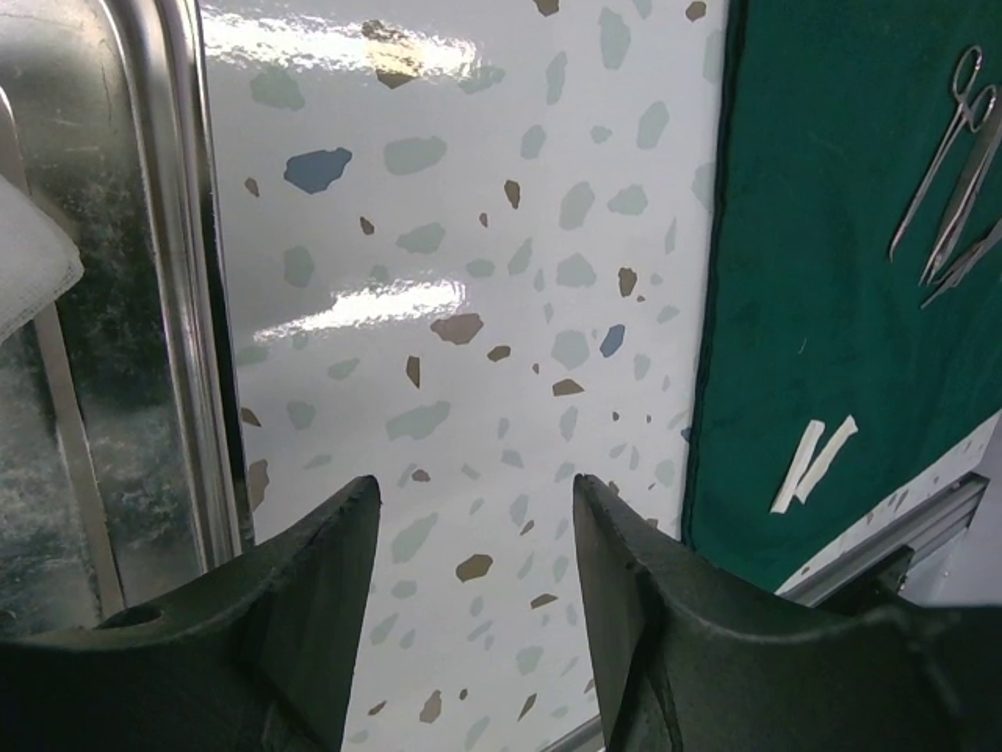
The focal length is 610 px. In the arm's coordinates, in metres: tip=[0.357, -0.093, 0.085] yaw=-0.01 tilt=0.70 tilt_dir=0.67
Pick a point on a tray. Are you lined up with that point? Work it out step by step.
Tray: at (188, 314)
Going straight down, the gripper lands at: (363, 376)
Offset right in the picture ~ -0.048 m
Offset up in the picture ~ 0.031 m
Picture right, in the arm's axes = (cos(yaw), sin(yaw)) = (cos(-0.01), sin(-0.01)) = (1.000, -0.010)
Picture up, in the arm's axes = (-sin(yaw), cos(yaw)) = (0.010, 1.000)
Move = offset right * picture right + offset up * picture up = -0.048 * (1.000, -0.010) + 0.031 * (0.010, 1.000) = (-0.048, 0.031) m
Target = tip + move = (0.357, -0.093) + (-0.048, 0.031) = (0.309, -0.062) m
Length of the move = sqrt((-0.048)**2 + 0.031**2) = 0.057 m
Lined up (within 0.02 m)? 0.057 >= 0.02, so no
